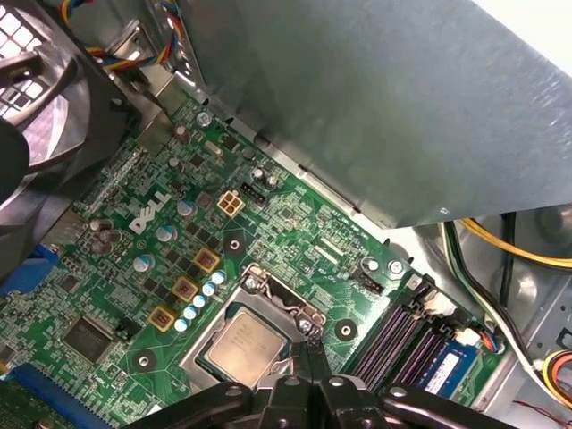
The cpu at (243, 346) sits 180 millimetres from the camera.
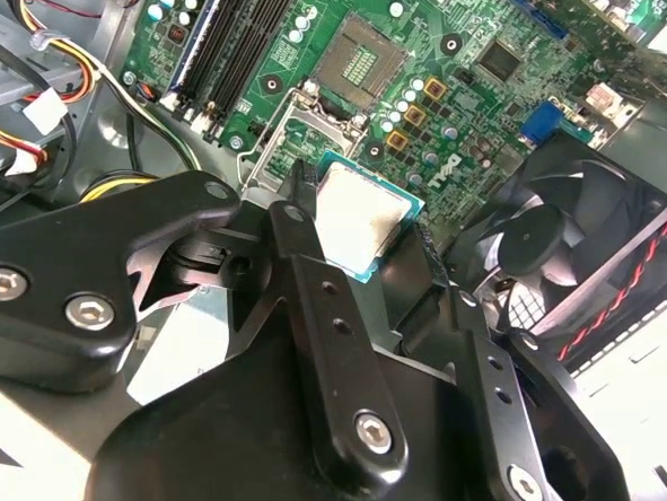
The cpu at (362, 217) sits 153 millimetres from the camera.
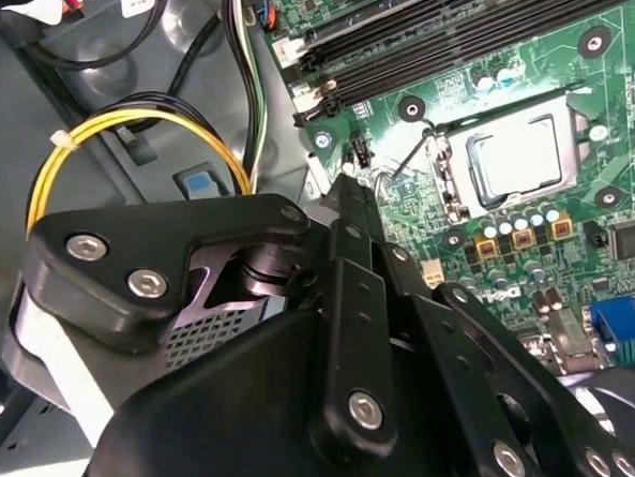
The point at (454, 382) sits 78 millimetres from the camera.
